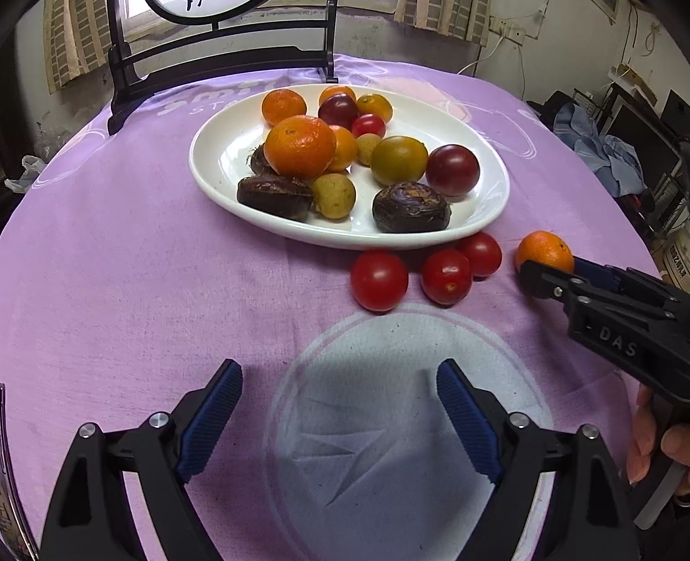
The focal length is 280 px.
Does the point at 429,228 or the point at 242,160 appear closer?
the point at 429,228

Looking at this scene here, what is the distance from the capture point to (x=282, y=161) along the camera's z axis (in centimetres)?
14.6

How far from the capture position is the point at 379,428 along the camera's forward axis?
0.11m

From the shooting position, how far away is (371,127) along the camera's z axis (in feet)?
0.70

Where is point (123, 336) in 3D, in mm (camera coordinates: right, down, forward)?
(-127, 31, 121)

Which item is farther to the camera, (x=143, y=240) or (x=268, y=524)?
(x=143, y=240)

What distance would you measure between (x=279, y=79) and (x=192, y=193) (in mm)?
286

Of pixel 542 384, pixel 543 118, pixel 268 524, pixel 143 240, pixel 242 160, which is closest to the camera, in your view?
pixel 268 524

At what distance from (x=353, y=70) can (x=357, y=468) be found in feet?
1.73

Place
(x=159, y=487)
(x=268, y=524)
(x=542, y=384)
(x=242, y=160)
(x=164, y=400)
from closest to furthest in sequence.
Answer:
(x=159, y=487) → (x=268, y=524) → (x=164, y=400) → (x=542, y=384) → (x=242, y=160)

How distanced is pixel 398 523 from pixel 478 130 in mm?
381

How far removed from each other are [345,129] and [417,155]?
54 mm

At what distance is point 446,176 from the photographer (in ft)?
0.57

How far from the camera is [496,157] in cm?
20.0

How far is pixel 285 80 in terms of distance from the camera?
0.34 metres

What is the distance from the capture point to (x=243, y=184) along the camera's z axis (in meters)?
0.14

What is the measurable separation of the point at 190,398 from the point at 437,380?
0.333 ft

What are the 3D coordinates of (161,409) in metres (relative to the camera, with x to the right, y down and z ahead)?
(-0.090, 0.063, 0.105)

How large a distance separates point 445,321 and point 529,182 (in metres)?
0.22

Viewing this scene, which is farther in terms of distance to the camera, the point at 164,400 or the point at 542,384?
the point at 542,384

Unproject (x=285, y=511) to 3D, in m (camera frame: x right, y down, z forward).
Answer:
(-0.025, 0.099, 0.088)

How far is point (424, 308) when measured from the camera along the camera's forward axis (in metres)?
0.15

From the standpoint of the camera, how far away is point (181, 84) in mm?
305
